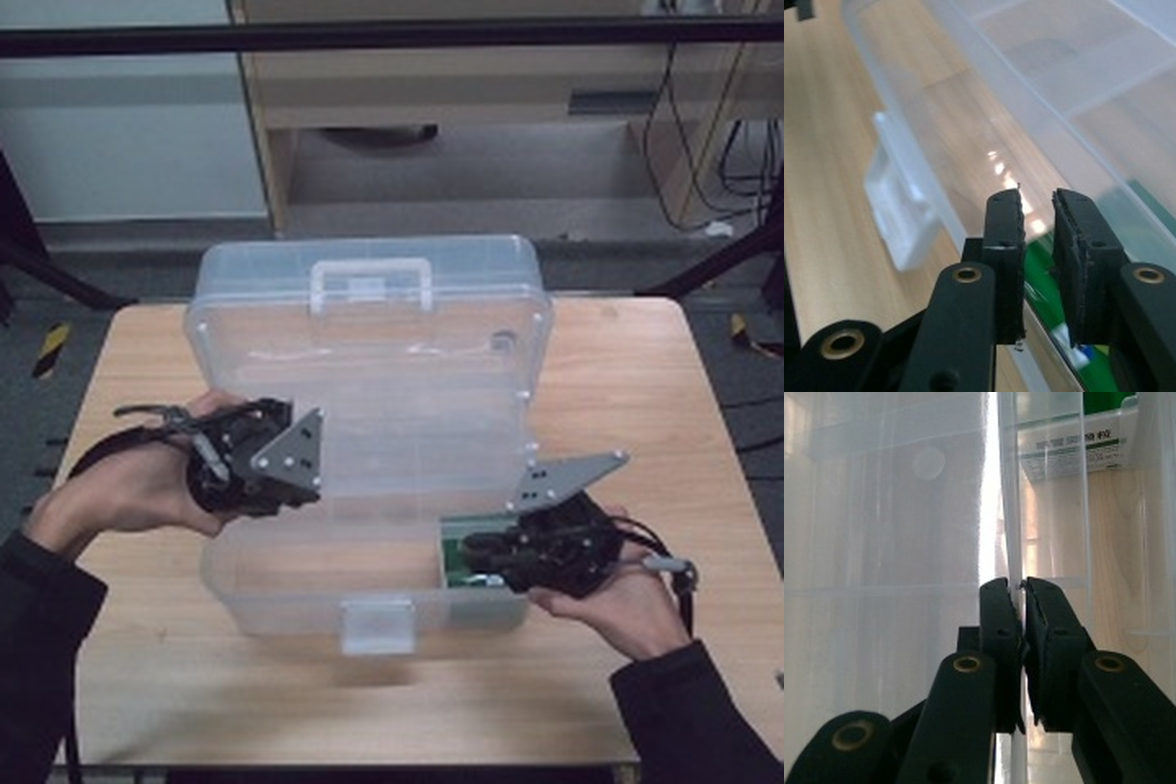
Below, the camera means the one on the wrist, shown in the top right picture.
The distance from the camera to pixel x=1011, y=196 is twelve centimetres.
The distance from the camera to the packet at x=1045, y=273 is fifteen centimetres.
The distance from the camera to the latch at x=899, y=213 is nineteen centimetres.
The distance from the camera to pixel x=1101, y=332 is seven centimetres.
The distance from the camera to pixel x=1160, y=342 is five centimetres.
